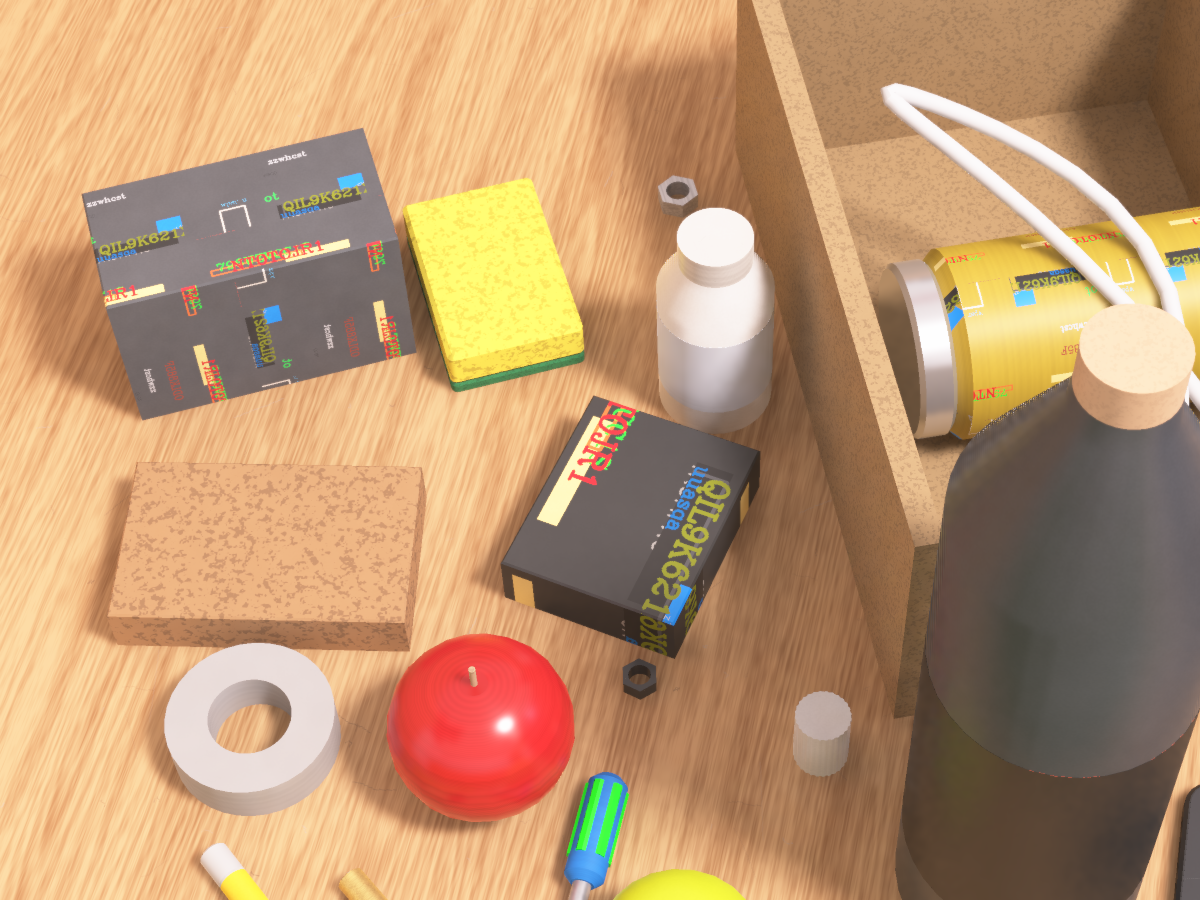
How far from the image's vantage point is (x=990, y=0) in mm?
1033

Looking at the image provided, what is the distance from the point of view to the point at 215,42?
1.150 m

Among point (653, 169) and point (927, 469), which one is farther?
point (653, 169)

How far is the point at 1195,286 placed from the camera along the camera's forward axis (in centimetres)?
94.3

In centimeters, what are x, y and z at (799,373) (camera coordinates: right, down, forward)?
(8.4, -3.2, 101.6)

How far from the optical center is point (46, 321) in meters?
1.054

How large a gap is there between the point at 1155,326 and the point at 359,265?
424 millimetres

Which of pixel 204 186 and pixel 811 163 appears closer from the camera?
pixel 811 163

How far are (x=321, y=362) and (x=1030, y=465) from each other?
1.414 feet

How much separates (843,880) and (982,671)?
19.9cm

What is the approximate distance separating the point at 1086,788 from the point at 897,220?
0.385 meters

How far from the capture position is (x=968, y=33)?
1.047 metres

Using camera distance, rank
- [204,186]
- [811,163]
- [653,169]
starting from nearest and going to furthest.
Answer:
[811,163]
[204,186]
[653,169]

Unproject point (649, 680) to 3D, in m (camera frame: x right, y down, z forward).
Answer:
(0.019, 0.089, 0.930)

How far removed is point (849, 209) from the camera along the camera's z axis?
1070 millimetres

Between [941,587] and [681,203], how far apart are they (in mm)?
388

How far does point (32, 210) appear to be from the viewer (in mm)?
1092

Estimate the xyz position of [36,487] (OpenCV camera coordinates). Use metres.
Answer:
(-0.234, 0.016, 1.002)

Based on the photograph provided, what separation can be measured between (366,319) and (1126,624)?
1.413 ft

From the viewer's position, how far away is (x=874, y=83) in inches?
41.81

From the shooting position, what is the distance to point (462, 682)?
2.843ft

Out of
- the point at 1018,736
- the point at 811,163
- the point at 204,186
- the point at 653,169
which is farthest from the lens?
the point at 653,169

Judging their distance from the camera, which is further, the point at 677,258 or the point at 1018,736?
the point at 677,258
